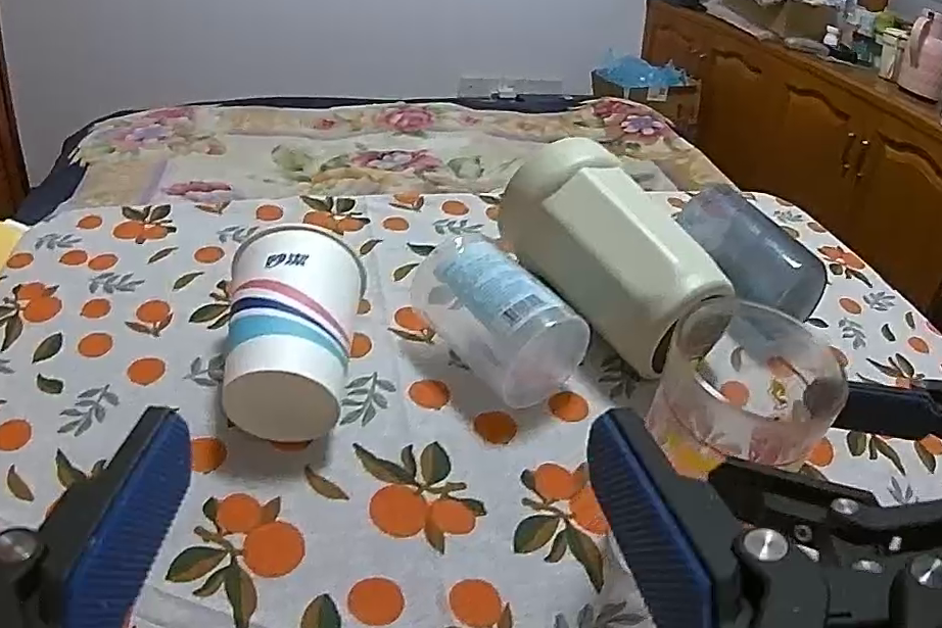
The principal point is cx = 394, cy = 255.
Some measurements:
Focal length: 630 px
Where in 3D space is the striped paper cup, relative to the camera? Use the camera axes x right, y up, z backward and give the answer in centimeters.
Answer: (-4.1, -3.7, -25.5)
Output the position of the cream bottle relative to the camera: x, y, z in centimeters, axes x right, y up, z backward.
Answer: (11.4, -0.1, -30.9)
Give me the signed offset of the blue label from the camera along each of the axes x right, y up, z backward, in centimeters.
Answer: (4.8, -2.9, -28.3)
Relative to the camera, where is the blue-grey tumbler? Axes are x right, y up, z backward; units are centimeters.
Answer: (22.4, 0.2, -33.9)
